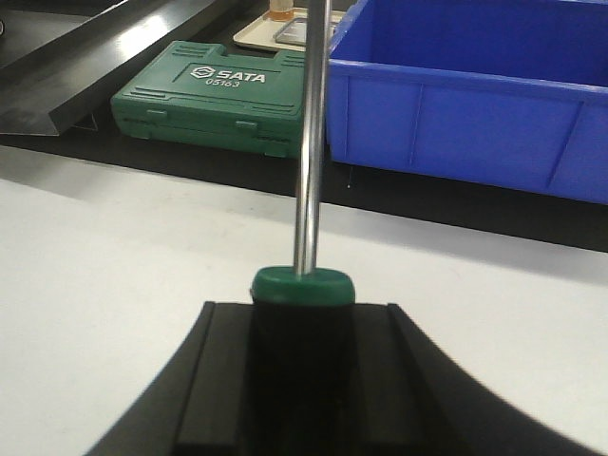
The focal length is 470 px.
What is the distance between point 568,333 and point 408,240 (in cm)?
22.2

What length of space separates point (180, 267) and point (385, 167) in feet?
1.103

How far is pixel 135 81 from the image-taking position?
0.825 metres

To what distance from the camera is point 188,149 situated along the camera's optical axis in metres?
0.801

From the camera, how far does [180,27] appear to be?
1000mm

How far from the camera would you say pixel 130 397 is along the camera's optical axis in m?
0.504

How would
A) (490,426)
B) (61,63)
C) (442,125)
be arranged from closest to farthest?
(490,426) → (442,125) → (61,63)

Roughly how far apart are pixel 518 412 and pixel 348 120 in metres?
0.639

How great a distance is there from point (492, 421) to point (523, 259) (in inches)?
24.71

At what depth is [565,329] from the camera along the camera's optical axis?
553 millimetres

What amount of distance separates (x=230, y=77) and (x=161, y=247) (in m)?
0.332

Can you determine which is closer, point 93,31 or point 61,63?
point 61,63

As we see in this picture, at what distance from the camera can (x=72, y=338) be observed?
22.16 inches

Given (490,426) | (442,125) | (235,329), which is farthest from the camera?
(442,125)

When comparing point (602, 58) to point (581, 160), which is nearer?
point (581, 160)

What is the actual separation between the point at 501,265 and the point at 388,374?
600 millimetres

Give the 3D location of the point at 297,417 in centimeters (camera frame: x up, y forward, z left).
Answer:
(-4.4, 10.1, 0.1)

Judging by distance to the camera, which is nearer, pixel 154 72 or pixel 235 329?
pixel 235 329

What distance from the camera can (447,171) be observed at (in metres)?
0.694

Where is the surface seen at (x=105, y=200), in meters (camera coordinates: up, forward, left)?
(0.016, 0.758, 0.315)

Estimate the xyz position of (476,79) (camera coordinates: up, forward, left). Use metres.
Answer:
(0.163, 0.585, -0.214)

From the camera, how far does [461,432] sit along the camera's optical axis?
0.065 m

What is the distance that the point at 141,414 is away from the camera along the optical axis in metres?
0.074
